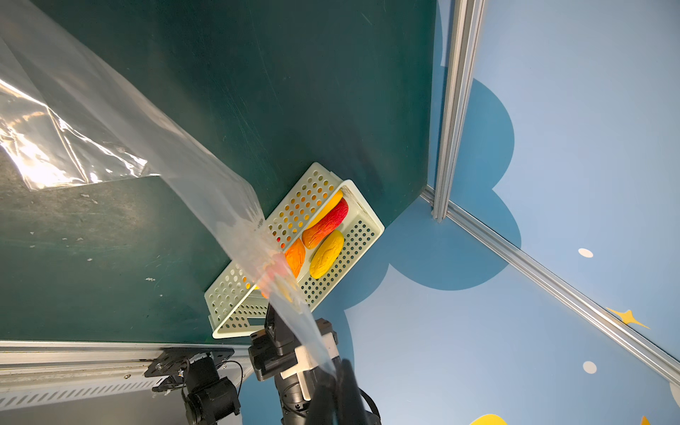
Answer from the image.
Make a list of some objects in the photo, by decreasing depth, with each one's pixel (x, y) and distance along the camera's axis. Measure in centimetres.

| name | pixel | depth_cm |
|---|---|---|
| yellow toy vegetable | [322, 260] | 55.0 |
| orange toy vegetable | [312, 236] | 46.6 |
| white perforated plastic basket | [236, 308] | 45.7 |
| orange toy vegetable | [295, 256] | 44.4 |

